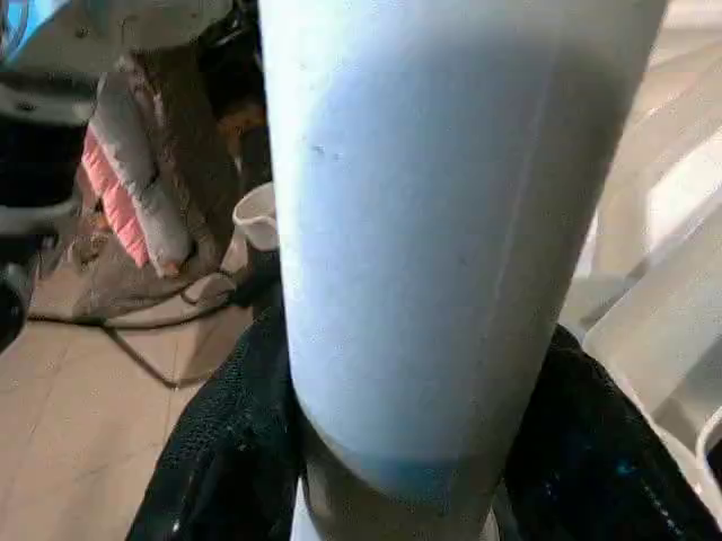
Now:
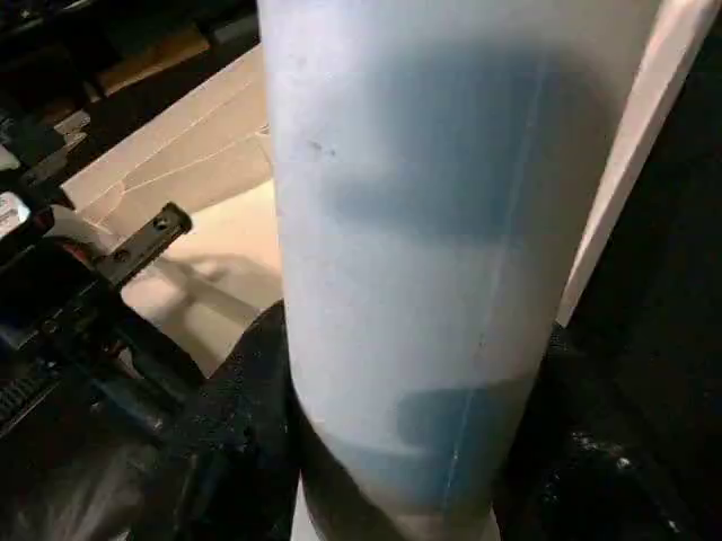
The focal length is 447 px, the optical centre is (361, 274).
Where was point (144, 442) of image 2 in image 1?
hidden
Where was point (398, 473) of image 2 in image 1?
moved
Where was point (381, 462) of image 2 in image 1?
moved
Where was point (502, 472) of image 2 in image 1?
on the gripper
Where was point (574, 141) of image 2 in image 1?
on the gripper
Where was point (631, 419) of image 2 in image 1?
on the gripper
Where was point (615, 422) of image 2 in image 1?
on the gripper
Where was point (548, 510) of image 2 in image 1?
on the gripper
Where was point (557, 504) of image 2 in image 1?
on the gripper
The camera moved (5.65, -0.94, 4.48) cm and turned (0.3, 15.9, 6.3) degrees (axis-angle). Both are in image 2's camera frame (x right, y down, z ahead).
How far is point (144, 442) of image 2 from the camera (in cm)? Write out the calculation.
In image 1: hidden, so can't triangulate
Depth ≈ 20.7 cm
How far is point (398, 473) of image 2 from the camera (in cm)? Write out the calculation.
In image 1: it moved, so can't triangulate
Depth ≈ 7.1 cm
